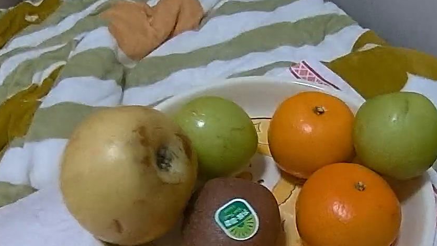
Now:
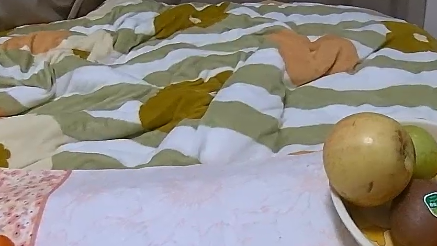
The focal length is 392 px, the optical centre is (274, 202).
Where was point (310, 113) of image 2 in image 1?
[152, 89]
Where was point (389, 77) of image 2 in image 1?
[240, 23]
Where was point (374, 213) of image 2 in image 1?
[165, 241]
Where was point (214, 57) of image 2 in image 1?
[47, 55]
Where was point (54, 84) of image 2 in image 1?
out of view
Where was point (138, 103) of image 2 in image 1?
out of view
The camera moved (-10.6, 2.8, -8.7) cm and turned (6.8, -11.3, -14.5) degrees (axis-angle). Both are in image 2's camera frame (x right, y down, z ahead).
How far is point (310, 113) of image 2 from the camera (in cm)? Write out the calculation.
Match in image 1: (152, 89)
Lens distortion: too large to triangulate
Estimated depth ≈ 76.2 cm
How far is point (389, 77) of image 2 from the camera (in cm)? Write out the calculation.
Match in image 1: (240, 23)
Lens distortion: too large to triangulate
Estimated depth ≈ 83.9 cm
